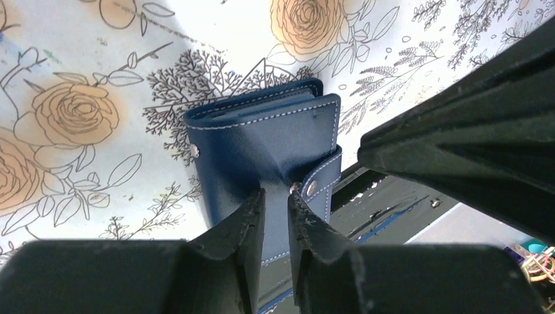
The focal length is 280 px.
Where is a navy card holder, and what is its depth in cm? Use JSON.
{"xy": [262, 133], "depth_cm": 13.1}
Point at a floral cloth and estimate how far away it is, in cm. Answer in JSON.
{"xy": [112, 63], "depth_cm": 10.4}
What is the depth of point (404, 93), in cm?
18.5
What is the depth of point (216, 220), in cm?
15.0
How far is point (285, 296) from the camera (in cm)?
24.7
